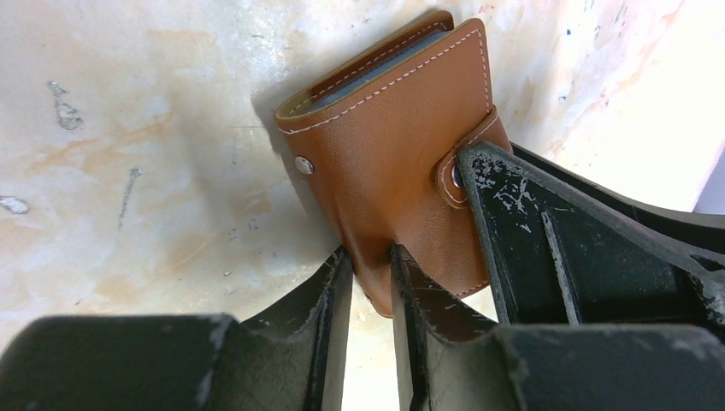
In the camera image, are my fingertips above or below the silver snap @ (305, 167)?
Below

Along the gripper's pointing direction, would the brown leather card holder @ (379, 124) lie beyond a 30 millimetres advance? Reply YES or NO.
NO

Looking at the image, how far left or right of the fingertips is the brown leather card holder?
Right 3 millimetres

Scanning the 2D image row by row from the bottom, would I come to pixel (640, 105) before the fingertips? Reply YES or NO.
NO

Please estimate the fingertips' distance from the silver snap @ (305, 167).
51 millimetres

